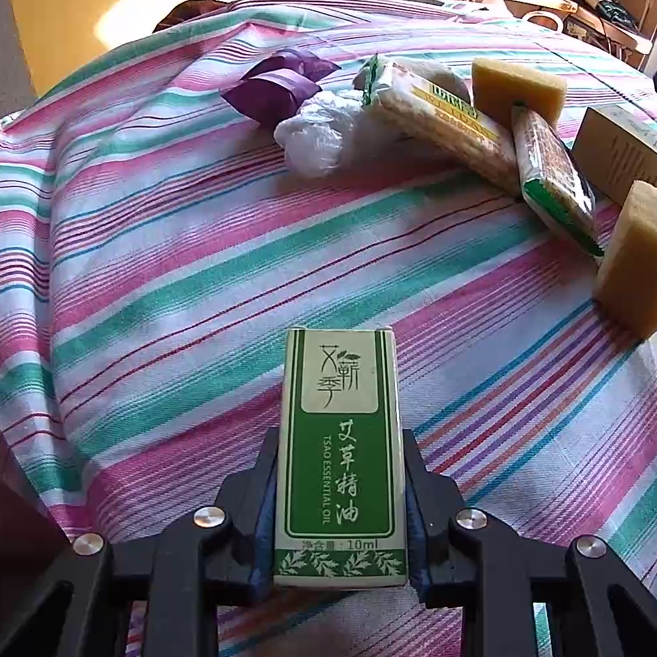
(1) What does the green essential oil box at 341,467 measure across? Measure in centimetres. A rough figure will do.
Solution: 3 cm
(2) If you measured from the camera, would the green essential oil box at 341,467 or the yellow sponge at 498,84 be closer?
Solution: the green essential oil box
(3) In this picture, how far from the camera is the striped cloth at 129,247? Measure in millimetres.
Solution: 168 mm
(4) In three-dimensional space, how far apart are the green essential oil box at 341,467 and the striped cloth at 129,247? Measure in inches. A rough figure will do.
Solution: 6 in
